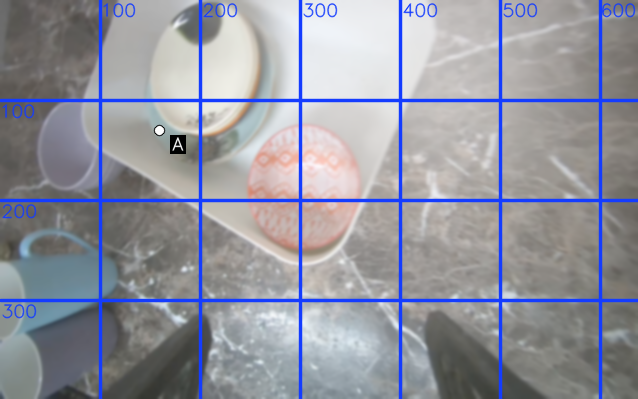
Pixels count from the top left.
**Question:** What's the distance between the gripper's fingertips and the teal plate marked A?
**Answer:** Looks like 13.3 inches.

